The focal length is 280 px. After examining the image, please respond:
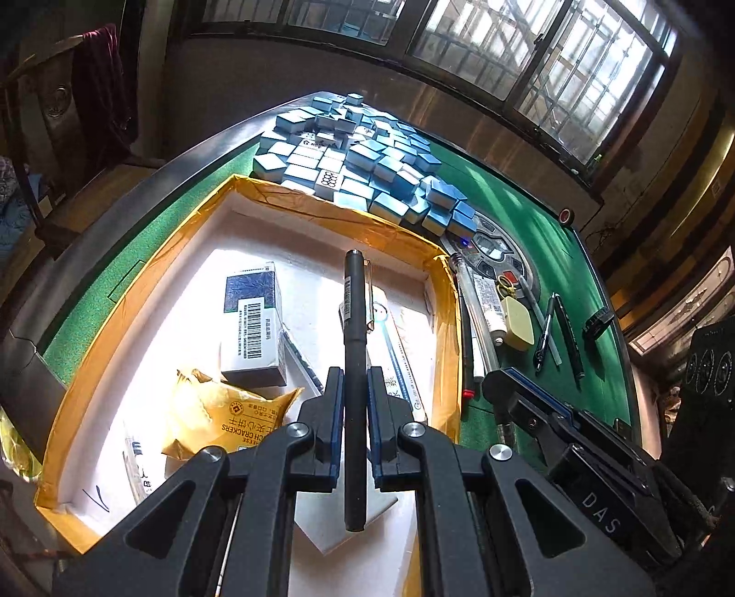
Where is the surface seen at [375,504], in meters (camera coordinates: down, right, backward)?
(0.103, 0.010, -0.123)

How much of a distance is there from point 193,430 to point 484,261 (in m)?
0.381

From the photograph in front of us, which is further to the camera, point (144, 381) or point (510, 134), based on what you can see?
point (510, 134)

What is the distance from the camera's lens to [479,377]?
0.237 metres

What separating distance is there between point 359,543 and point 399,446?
12.2cm

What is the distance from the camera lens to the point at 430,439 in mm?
74

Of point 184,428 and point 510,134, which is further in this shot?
point 510,134

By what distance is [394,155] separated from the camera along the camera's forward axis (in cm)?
38.3

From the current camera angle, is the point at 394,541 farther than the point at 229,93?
No

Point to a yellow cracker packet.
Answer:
(230, 413)

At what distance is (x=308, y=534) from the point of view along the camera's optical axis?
0.105 metres

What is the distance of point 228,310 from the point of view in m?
0.158

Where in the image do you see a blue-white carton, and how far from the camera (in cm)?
(253,322), 15.5 cm

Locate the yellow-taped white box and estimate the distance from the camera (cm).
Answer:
[441, 331], 22.6 cm

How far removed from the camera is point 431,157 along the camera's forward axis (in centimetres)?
43.2

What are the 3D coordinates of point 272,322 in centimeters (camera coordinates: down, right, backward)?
(0.8, -4.8, -15.6)

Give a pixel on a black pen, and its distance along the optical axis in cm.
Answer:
(354, 322), 12.9 cm

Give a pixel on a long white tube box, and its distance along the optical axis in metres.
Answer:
(400, 358), 0.195 metres

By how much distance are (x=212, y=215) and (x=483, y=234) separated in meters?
0.383

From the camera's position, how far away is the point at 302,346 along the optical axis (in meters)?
0.208

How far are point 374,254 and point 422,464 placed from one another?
22.9 centimetres

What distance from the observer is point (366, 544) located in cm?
13.4
